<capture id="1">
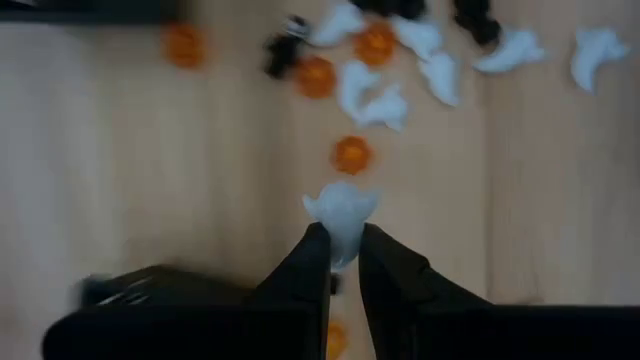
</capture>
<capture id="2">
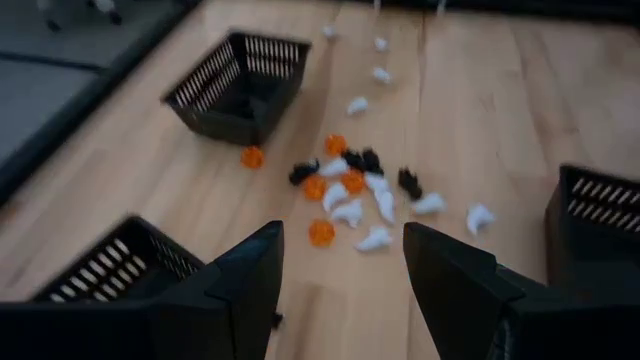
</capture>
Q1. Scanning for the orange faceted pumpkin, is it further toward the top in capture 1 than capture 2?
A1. Yes

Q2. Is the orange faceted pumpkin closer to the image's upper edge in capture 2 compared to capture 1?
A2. No

